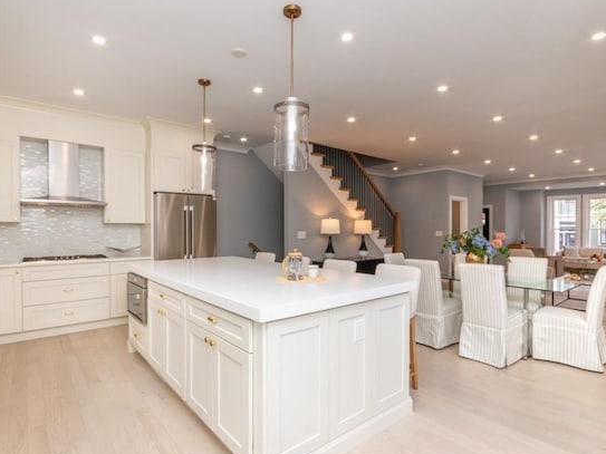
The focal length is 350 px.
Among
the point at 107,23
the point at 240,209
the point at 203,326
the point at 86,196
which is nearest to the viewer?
the point at 203,326

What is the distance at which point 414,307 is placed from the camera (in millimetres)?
2741

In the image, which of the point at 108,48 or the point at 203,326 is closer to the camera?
the point at 203,326

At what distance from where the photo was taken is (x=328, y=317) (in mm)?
1964

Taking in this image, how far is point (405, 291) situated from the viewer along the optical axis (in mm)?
2388

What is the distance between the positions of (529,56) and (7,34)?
14.0ft

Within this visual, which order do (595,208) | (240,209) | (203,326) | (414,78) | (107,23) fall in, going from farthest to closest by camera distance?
(595,208) > (240,209) > (414,78) > (107,23) > (203,326)

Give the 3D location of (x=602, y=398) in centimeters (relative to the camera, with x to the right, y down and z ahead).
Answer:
(228, 131, 277)

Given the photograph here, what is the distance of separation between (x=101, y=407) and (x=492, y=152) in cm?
735

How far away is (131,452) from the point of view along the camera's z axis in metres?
2.06

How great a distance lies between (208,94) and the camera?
12.9 ft

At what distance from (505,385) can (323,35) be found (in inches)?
126

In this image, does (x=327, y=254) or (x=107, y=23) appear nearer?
(x=107, y=23)

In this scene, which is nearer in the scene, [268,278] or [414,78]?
[268,278]

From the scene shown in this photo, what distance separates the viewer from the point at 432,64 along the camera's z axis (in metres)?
3.23

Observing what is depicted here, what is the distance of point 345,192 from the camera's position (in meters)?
6.95

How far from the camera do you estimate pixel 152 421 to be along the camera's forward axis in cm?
239

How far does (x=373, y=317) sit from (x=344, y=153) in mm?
5388

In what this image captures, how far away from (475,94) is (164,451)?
14.3 feet

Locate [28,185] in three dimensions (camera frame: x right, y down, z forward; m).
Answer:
(-3.50, -0.52, 4.42)

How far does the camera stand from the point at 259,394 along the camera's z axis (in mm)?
1701

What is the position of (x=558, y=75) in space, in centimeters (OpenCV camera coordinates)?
(247, -147, 349)

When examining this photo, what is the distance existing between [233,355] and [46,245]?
413 cm
